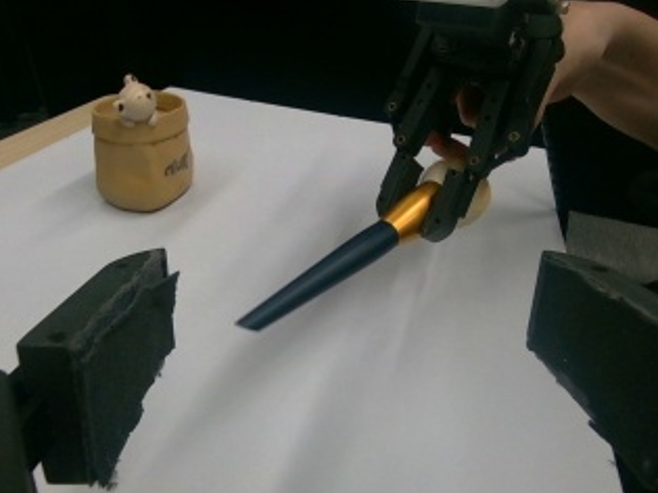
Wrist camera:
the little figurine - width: 26 mm
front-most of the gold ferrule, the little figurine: the gold ferrule
